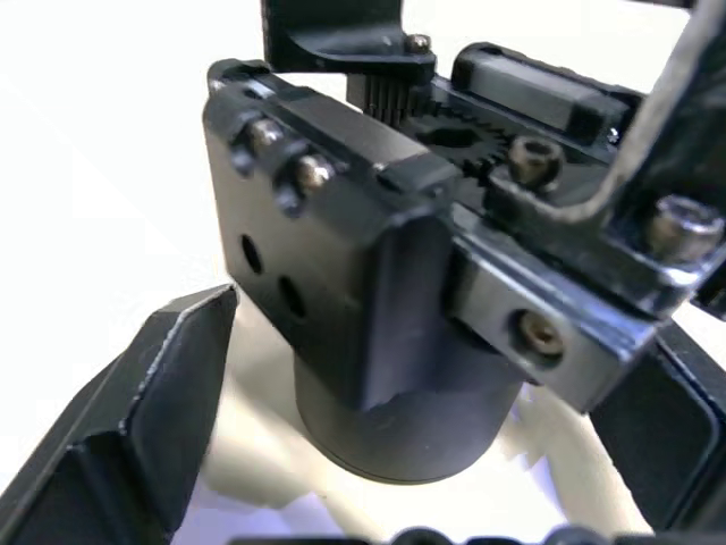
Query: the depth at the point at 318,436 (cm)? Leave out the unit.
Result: 9.1
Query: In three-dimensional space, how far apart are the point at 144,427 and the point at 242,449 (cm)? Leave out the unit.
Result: 3.3
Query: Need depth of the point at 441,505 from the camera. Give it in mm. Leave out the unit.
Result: 86
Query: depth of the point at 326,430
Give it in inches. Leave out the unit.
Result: 3.4
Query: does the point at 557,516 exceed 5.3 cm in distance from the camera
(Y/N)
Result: Y
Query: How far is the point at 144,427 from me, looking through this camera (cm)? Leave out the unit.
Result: 6.1
